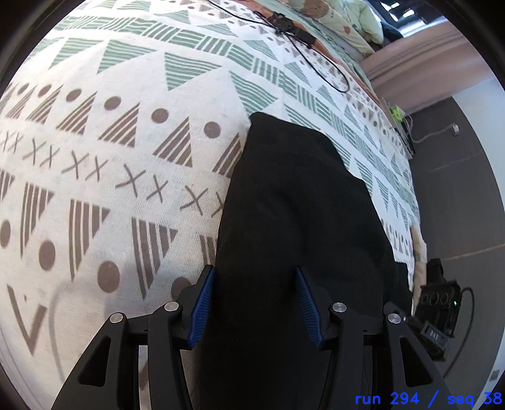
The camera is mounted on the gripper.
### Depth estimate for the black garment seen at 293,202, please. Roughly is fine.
about 15 centimeters

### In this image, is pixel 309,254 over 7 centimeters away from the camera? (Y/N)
Y

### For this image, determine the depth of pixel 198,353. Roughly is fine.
about 10 centimeters

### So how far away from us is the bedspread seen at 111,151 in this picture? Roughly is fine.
about 9 centimeters

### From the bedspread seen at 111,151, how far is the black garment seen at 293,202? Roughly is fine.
about 14 centimeters

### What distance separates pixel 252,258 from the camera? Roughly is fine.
about 12 centimeters

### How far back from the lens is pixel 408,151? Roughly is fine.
about 112 centimeters

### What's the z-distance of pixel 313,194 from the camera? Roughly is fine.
about 16 centimeters

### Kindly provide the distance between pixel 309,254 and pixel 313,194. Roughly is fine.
about 5 centimeters

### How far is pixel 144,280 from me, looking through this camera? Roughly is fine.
about 9 centimeters

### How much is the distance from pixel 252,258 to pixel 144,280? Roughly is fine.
about 6 centimeters

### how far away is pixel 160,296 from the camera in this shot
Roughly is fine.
about 10 centimeters

